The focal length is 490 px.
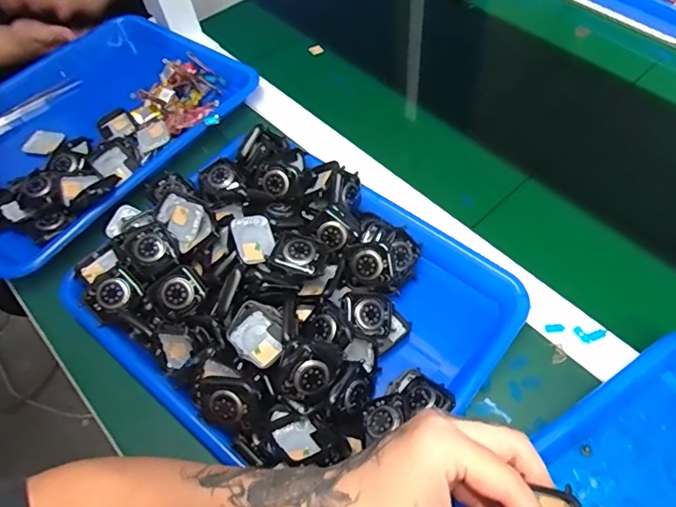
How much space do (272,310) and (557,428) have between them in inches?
8.86

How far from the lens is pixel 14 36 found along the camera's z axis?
74.3cm

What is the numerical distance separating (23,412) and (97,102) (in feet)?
2.821

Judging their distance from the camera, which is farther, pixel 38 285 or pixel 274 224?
pixel 38 285

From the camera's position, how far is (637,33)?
1.937ft

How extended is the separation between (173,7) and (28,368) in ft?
3.164

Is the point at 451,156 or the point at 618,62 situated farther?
the point at 451,156

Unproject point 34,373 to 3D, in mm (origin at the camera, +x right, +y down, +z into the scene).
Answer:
(-699, 278, 1196)

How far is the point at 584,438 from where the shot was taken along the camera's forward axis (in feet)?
1.135

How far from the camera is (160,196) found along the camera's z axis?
0.461 metres

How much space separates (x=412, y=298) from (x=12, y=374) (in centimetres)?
116.0

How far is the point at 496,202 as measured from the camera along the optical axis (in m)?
0.937

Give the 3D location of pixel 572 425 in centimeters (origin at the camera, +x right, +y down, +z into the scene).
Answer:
(16.5, 12.0, 33.5)

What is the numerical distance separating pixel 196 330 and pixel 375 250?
0.152 metres

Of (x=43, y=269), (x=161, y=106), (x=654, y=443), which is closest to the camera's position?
(x=654, y=443)

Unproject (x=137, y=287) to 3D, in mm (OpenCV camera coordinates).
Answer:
(-164, 28, 419)

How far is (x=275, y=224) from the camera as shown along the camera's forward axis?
41.6cm

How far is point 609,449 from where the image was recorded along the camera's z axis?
34.2cm

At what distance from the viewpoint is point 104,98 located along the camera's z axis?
0.667 meters

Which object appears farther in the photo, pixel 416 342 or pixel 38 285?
pixel 38 285

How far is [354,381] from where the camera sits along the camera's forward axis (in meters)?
0.360

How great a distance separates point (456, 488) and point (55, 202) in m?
0.437

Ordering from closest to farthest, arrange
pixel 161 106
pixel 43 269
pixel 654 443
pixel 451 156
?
pixel 654 443 → pixel 43 269 → pixel 161 106 → pixel 451 156
